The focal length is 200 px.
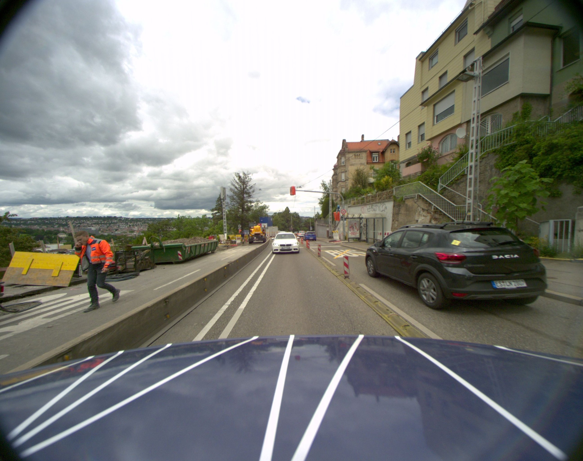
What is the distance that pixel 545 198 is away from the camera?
731 centimetres

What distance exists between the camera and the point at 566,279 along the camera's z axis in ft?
7.82

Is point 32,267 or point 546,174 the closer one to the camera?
point 32,267

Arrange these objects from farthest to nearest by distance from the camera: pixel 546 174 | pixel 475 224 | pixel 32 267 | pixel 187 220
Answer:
pixel 187 220, pixel 475 224, pixel 546 174, pixel 32 267

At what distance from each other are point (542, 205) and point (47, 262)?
18998mm

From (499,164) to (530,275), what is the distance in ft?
39.1

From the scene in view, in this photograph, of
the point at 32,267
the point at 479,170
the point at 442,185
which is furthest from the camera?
the point at 442,185

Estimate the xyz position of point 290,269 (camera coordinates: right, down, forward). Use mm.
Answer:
(-78, 1571, 8862)

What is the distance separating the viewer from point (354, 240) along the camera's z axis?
2401 centimetres

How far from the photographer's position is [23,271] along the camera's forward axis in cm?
647

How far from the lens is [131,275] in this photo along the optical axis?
8781mm

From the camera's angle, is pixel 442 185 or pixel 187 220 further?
pixel 187 220

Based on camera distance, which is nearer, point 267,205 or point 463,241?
point 463,241

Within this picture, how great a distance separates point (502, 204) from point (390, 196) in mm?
10361

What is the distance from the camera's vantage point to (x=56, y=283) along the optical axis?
6.46m

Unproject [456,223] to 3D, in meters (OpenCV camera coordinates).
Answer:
(8.90, -0.51, 11.10)

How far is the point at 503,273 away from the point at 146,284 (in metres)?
9.16

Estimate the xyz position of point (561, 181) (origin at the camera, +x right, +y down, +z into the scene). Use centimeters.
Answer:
(1084, -205, 823)

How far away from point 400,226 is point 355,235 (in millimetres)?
6434

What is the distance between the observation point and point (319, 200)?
74086 mm

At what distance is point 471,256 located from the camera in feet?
9.77

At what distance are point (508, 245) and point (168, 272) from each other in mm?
10865

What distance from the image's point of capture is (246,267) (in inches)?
371
